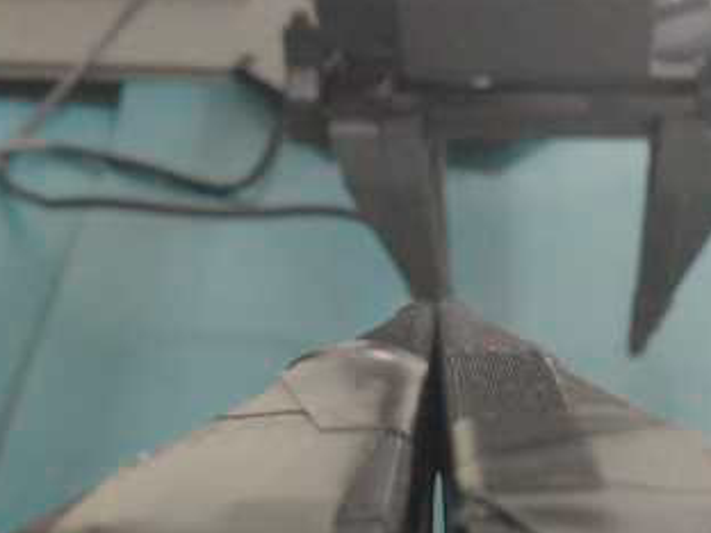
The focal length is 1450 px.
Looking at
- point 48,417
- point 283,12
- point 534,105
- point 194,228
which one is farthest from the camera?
point 283,12

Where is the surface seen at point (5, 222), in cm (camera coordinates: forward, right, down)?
(68.0, -16.0, -2.0)

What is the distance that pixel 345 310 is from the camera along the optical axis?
626 millimetres

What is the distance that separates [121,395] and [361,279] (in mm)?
121

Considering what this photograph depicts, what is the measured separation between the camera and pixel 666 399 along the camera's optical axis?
1.904ft

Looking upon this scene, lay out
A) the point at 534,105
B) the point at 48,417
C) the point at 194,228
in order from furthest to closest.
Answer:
the point at 194,228 > the point at 48,417 > the point at 534,105

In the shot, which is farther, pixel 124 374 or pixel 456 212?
pixel 456 212

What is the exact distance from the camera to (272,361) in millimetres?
601

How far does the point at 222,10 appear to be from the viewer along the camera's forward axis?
0.85 m

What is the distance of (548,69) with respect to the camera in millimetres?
379

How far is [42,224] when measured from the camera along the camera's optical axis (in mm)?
678

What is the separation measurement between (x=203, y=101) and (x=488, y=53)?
405 mm

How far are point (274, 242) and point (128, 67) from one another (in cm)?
17.9

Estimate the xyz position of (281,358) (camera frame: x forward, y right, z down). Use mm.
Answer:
(602, -30, 38)

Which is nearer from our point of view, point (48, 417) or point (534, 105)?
point (534, 105)

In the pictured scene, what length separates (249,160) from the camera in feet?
2.36

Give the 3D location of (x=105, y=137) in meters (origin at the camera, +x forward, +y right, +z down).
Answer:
(0.739, -0.125, -0.065)

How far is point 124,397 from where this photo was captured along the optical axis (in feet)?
1.92

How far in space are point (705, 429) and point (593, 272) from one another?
10.7cm

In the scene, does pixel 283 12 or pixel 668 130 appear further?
pixel 283 12

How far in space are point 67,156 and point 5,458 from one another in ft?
0.69

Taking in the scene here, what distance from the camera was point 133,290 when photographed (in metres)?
0.64
